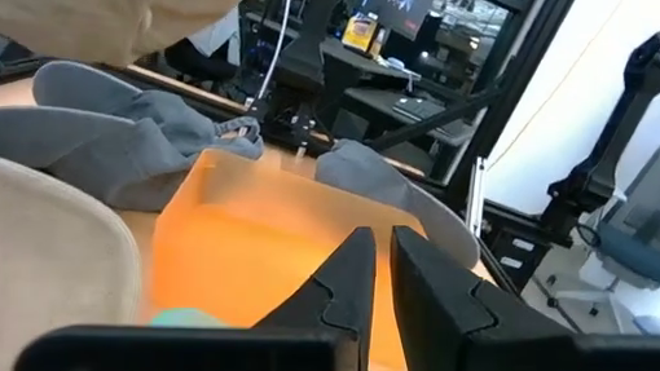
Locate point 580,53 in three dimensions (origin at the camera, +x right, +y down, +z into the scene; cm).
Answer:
(178.8, -94.3, 292.7)

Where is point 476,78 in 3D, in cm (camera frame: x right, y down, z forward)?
(127.9, -93.7, 360.5)

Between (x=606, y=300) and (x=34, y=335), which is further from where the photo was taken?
(x=606, y=300)

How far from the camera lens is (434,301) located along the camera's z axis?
0.067m

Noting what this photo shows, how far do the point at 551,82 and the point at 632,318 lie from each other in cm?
169.3

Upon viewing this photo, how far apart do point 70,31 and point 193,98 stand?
0.578m

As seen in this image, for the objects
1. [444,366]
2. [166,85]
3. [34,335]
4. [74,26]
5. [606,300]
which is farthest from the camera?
[606,300]

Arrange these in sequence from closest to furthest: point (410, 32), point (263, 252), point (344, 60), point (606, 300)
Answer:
point (263, 252) → point (344, 60) → point (410, 32) → point (606, 300)

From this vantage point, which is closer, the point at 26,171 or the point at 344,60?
the point at 26,171

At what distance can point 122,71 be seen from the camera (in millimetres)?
744

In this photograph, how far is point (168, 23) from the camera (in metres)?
0.268

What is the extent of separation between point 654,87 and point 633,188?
259.9 centimetres

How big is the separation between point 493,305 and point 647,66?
2.759 ft

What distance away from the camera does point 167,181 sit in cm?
41.4

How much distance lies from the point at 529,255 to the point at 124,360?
0.930 meters

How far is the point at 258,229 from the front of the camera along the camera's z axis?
1.531ft

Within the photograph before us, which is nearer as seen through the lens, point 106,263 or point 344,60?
point 106,263

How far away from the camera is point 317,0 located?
67.3 centimetres

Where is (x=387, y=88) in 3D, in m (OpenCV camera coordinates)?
(0.206, -0.349, 1.495)

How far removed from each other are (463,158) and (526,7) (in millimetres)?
3185

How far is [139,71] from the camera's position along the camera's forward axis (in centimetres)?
77.7

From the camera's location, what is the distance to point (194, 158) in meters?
0.440

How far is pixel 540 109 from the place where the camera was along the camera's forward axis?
3.143 metres
